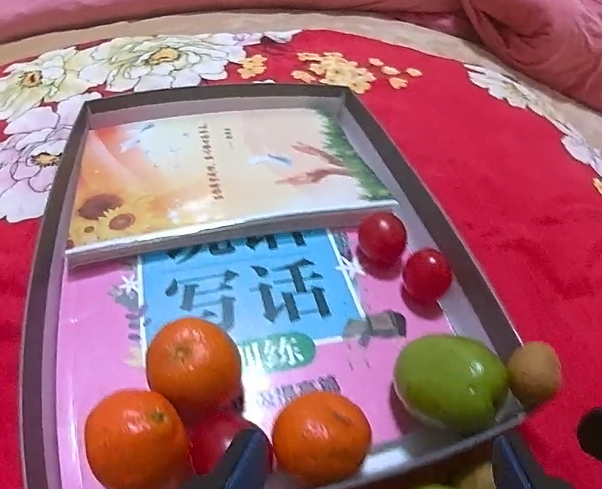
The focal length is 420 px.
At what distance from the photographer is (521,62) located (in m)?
0.583

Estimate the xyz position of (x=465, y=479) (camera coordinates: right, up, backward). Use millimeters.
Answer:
(69, -101, -151)

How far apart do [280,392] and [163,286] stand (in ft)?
0.280

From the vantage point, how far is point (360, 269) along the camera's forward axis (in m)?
0.239

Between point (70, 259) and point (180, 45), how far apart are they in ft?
1.039

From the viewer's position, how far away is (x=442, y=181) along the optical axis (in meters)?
0.308

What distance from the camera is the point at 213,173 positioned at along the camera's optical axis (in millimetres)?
273

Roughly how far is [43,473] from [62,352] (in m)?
0.067

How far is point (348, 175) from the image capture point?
28.7cm

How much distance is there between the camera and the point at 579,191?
330 millimetres

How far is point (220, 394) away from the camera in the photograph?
15.4cm

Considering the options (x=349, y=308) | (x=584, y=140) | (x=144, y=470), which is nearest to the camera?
(x=144, y=470)

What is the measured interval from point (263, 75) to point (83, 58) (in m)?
0.213

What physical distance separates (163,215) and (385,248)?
129 mm

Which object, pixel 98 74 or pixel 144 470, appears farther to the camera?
pixel 98 74

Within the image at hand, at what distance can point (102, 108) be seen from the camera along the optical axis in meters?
0.302

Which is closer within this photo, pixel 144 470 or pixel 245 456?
pixel 245 456

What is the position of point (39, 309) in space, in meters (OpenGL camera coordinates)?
(-0.129, -0.023, -0.173)

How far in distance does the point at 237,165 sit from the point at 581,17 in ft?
1.970

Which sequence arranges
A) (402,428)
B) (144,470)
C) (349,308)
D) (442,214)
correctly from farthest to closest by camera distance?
1. (442,214)
2. (349,308)
3. (402,428)
4. (144,470)

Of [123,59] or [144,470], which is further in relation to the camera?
[123,59]

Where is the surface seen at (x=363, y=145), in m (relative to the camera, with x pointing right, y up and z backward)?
(0.046, 0.078, -0.318)

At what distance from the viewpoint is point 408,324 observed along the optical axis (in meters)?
0.216
